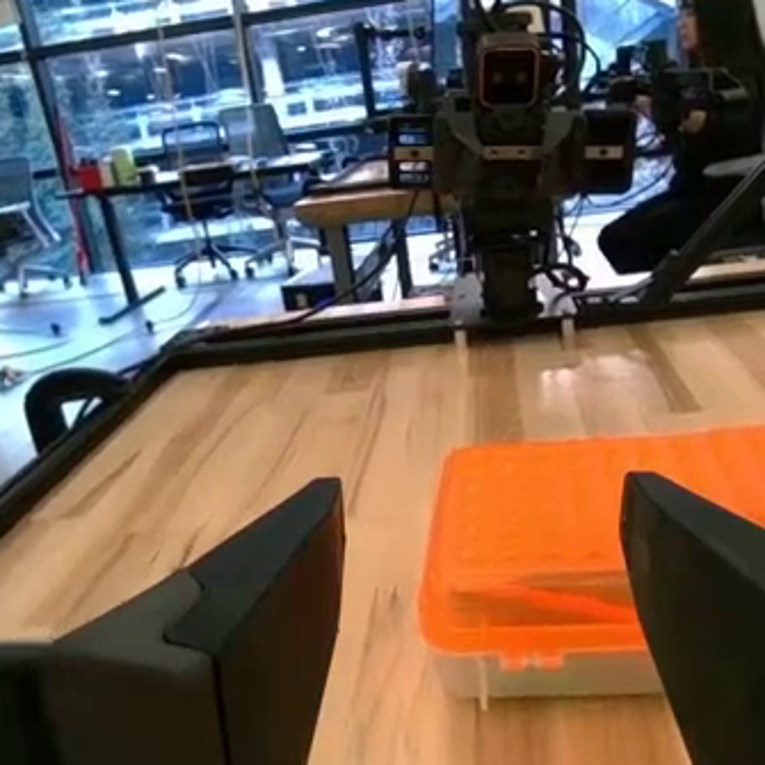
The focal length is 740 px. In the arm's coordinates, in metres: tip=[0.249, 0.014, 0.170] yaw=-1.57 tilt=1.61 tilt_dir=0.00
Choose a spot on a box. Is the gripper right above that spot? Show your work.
Box: at (567, 512)
Going straight down, the gripper lands: below the image
Offset right in the image ≈ 0.039 m
Offset up in the image ≈ 0.191 m
Image right, in the arm's axes = (cos(yaw), sin(yaw)) = (cos(-1.57), sin(-1.57)) = (0.001, -1.000)
Image up, in the arm's axes = (-sin(yaw), cos(yaw)) = (1.000, 0.001)
Move = offset right · image right + offset up · image up = 0.039 · (0.001, -1.000) + 0.191 · (1.000, 0.001) = (0.191, -0.039) m
New position = tip + move = (0.249, 0.014) + (0.191, -0.039) = (0.440, -0.025) m
Distance to move = √(0.191² + (-0.039)²) = 0.195 m
Lined up (within 0.02 m)? 0.195 ≥ 0.02, so no
